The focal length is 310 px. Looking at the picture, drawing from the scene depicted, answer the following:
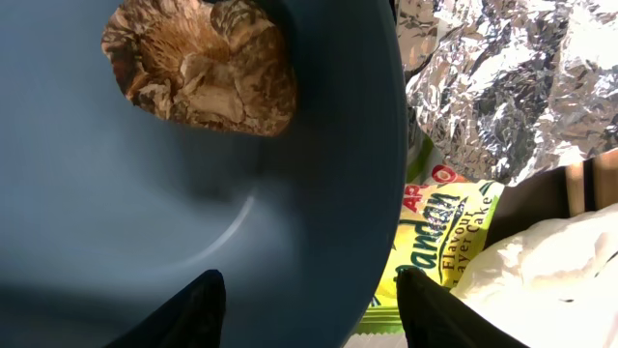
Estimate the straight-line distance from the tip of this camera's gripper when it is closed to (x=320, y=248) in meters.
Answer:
0.01

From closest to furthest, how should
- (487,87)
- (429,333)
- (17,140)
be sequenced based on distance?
(429,333) → (487,87) → (17,140)

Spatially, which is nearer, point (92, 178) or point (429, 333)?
point (429, 333)

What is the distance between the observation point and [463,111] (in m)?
0.10

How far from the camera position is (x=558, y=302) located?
111mm

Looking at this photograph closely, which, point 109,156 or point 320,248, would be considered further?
point 109,156

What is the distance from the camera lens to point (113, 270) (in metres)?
0.14

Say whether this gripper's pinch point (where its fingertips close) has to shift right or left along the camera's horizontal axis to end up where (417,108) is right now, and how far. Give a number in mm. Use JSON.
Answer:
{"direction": "right", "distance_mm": 37}

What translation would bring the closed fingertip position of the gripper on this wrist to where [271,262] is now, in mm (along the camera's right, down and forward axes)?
(-14, -1, 21)

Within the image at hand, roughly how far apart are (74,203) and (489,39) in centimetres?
16.5

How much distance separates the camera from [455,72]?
10.0cm

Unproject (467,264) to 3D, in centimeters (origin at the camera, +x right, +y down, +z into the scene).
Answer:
(6.0, 3.4, 11.9)

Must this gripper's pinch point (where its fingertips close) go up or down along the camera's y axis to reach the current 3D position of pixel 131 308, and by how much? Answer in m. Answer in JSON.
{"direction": "down", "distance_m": 0.024}

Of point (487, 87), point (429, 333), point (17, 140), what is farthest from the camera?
point (17, 140)

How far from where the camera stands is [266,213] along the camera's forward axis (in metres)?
0.12

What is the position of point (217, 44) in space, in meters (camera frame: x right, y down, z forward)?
(-0.027, -0.037, 0.088)

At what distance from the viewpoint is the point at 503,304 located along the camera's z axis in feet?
0.37

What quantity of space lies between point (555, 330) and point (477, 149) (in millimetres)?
77

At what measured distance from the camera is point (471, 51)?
97 millimetres

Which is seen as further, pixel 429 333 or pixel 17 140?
pixel 17 140

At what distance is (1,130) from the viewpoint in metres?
0.12

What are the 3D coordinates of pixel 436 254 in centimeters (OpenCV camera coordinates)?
(4.8, 3.1, 12.0)

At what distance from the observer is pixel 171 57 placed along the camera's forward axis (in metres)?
0.10

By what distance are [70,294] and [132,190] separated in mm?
53

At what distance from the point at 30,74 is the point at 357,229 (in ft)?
0.42

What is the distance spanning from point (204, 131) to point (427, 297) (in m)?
0.09

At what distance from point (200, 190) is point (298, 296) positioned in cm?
5.8
